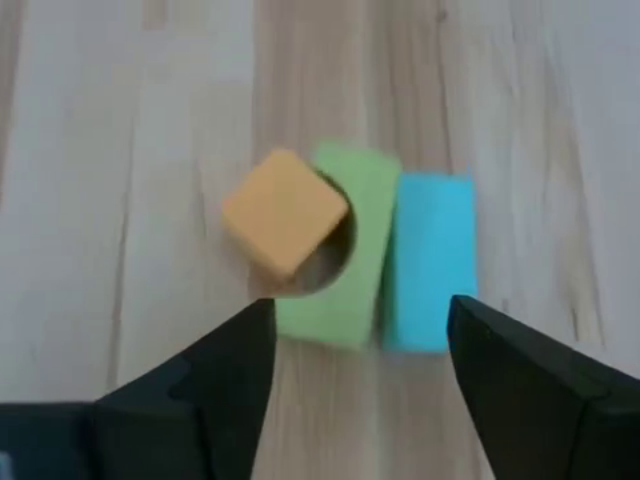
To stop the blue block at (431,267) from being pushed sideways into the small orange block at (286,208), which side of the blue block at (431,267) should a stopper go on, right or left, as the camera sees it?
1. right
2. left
2. left
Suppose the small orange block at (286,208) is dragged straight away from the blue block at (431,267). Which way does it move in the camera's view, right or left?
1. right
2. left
2. left
